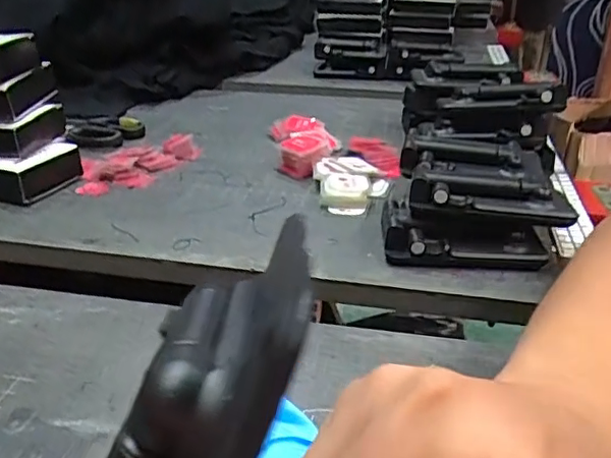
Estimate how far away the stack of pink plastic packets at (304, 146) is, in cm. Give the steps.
Edges: (279, 169), (324, 124)
True size ≈ 6.3 cm
Size in pixels = sqrt((324 - 279)^2 + (169 - 124)^2) = 64 px
Focal length ≈ 580 px
Distance from the camera = focal length * true size / size in pixels = 580 * 6.3 / 64 = 57.1 cm
